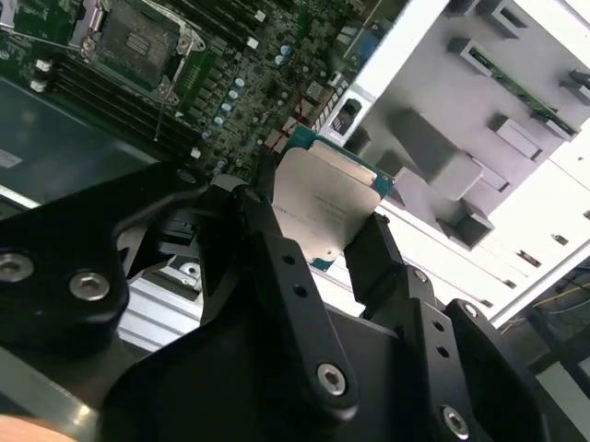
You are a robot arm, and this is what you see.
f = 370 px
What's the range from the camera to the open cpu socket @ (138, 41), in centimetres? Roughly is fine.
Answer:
Approximately 32 centimetres.
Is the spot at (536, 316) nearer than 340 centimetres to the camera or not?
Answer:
yes
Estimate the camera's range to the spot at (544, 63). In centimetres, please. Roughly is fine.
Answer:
Maybe 33 centimetres.
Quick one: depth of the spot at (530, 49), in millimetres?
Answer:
Somewhere near 327 millimetres.
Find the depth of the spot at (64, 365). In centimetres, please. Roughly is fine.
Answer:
6 centimetres.
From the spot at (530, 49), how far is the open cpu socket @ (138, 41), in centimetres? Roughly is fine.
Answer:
roughly 35 centimetres
